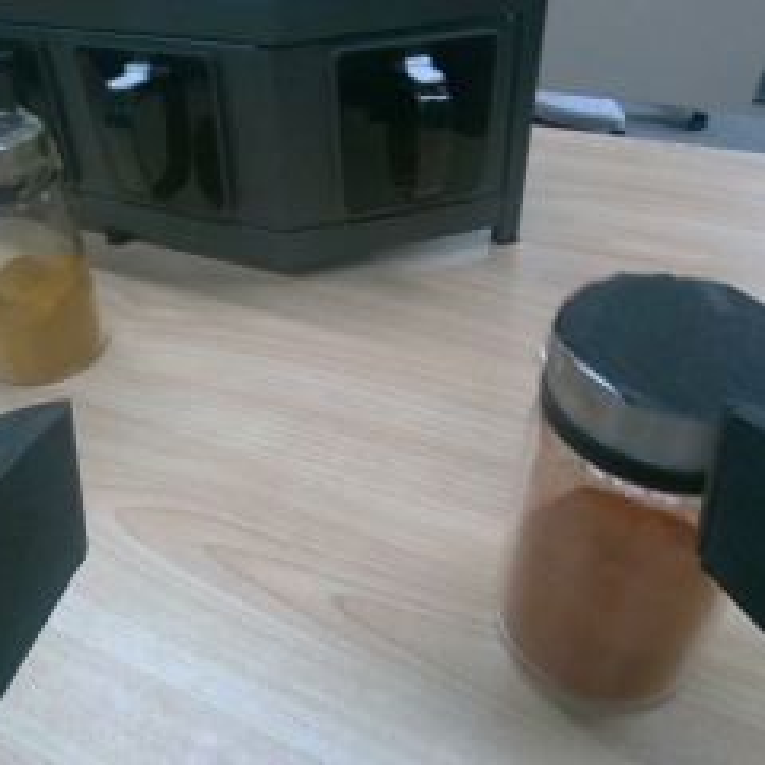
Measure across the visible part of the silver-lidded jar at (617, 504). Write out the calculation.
Physical size ≈ 12.5 cm
Endpoints: (536, 672), (724, 285)
Size in the image = √((724 − 536)² + (672 − 285)²) = 430 px
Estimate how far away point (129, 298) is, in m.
0.419
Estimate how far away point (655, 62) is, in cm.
147.1
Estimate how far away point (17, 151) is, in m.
0.295
